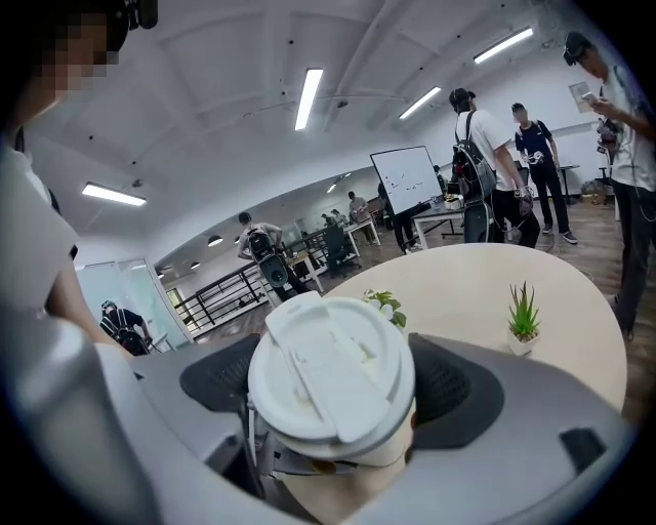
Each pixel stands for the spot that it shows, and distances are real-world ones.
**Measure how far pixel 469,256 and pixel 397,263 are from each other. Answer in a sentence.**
A string stretched from pixel 469,256 to pixel 397,263 would measure 0.35m.

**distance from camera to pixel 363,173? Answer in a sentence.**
The distance between the camera and pixel 363,173 comes out to 3.98m.

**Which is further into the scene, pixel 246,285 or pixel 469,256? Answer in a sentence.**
From the camera's viewpoint, the farther of pixel 246,285 and pixel 469,256 is pixel 246,285.

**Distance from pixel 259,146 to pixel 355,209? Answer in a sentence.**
The estimated distance from pixel 259,146 to pixel 355,209 is 2.62m.

